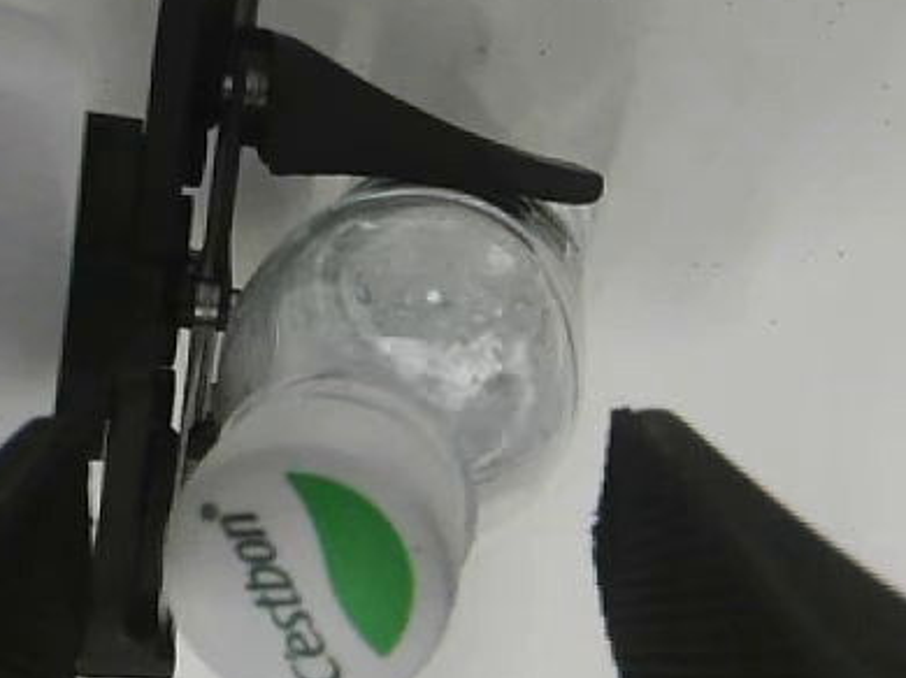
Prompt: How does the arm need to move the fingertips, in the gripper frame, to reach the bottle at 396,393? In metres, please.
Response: right 0.005 meters; up 0.009 meters; forward 0.005 meters

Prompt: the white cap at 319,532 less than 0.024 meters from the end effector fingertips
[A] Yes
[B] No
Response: A

